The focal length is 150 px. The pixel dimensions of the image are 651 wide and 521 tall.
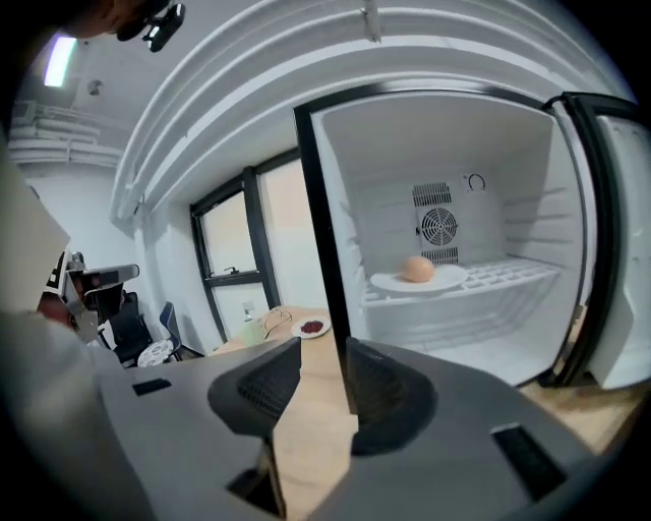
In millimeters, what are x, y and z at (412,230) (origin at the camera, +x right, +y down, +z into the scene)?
(193, -71, 307)

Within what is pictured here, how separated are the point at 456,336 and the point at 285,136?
1.24m

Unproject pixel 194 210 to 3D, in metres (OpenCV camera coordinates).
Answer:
(-1.416, -0.578, 1.333)

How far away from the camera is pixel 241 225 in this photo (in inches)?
47.16

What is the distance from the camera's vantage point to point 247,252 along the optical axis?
1.23 m

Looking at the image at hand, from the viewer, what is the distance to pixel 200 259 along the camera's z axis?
140.7 centimetres

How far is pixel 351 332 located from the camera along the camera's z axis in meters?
0.16

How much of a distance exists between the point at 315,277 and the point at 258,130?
1028 millimetres

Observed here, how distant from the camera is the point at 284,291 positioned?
119.4cm

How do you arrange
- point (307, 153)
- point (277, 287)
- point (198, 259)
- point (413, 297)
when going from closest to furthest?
point (307, 153), point (413, 297), point (277, 287), point (198, 259)

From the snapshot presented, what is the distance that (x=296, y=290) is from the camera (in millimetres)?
1151

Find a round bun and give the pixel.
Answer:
(418,273)

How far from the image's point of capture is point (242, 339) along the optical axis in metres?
0.54

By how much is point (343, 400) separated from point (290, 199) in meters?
1.13

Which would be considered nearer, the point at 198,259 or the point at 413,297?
the point at 413,297

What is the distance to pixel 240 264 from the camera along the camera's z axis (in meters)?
1.28

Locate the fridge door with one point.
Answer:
[619,254]

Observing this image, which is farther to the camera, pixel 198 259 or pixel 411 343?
pixel 198 259

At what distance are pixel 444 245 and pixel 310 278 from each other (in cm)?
89.4
